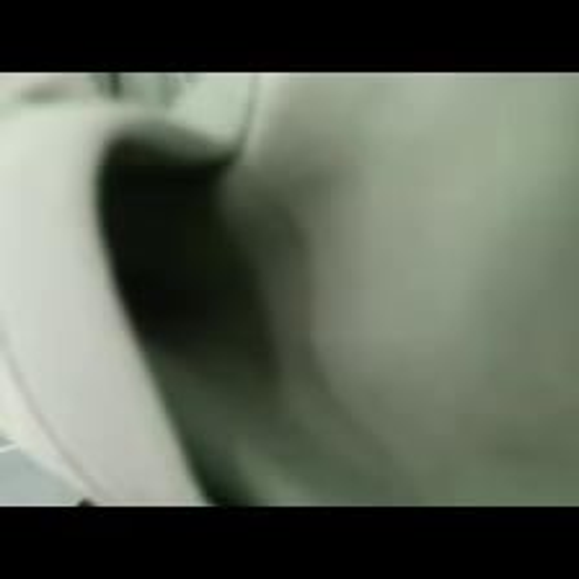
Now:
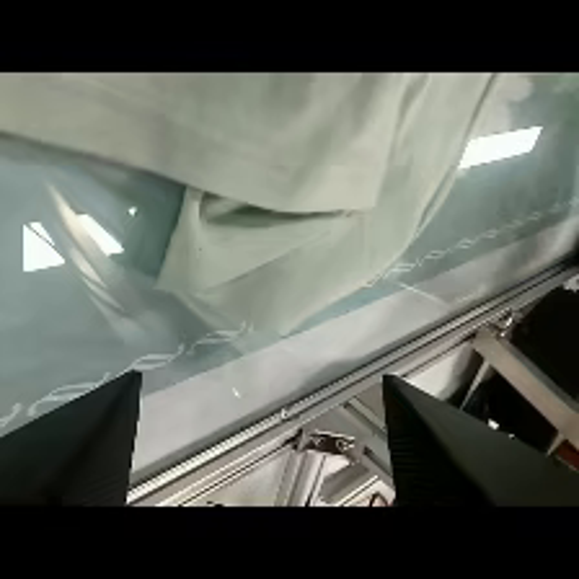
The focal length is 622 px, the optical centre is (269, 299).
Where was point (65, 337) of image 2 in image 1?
out of view
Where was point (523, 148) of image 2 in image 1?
out of view
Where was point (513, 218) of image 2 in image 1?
out of view
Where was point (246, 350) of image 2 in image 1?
out of view
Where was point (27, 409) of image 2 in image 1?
out of view
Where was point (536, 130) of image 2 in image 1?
out of view
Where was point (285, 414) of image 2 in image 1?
out of view
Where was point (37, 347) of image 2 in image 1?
out of view
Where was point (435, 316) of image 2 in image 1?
out of view
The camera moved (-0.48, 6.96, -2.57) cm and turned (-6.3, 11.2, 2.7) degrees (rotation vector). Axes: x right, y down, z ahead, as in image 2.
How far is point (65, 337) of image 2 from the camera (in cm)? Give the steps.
Match in image 1: out of view, so can't triangulate
Depth ≈ 21.4 cm
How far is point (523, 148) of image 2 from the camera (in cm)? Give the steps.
Match in image 1: out of view, so can't triangulate
Depth ≈ 39.8 cm
